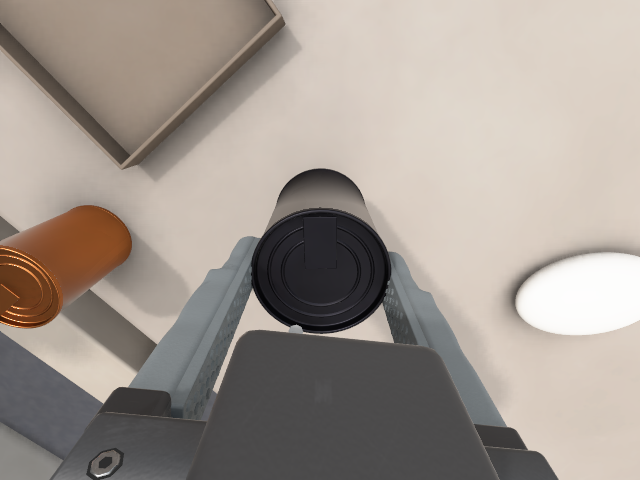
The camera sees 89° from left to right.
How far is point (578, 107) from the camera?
252mm

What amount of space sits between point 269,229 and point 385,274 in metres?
0.06

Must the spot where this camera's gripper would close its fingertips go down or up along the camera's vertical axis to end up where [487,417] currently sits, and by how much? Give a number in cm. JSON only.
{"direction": "down", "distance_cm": 3.2}

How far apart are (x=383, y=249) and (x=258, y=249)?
0.05 metres

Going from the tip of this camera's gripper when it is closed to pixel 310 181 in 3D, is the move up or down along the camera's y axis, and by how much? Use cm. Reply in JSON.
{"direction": "up", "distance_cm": 4.3}

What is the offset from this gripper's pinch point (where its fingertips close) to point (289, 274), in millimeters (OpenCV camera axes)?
(-14, 6, -22)

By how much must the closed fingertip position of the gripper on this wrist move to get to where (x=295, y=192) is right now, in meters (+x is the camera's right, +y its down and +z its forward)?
(-0.013, -0.035, 0.002)

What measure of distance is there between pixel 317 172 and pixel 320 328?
9.7 cm

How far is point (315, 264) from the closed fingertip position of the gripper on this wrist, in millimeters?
27

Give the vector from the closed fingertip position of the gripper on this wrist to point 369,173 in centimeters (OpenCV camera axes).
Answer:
(4.1, -6.5, 10.4)

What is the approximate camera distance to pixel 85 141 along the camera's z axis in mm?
262

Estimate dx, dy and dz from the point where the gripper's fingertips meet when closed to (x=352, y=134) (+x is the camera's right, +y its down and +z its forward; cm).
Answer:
(2.6, -9.4, 9.2)

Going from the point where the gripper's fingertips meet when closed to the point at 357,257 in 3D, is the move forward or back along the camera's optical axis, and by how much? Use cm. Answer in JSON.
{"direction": "back", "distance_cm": 2.6}

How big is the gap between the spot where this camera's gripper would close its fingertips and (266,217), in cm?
13.1

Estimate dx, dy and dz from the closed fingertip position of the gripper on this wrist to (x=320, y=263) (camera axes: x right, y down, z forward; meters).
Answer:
(0.000, 0.000, -0.027)

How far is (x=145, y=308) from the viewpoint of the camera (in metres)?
0.32

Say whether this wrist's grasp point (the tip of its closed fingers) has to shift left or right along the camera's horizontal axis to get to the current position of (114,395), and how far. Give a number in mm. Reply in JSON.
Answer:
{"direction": "left", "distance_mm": 43}

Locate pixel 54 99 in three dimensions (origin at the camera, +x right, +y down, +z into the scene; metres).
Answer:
(-0.185, -0.098, 0.227)

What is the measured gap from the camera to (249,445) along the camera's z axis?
32 millimetres

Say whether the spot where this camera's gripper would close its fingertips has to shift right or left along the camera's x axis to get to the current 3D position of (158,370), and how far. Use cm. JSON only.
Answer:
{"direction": "left", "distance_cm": 3.9}
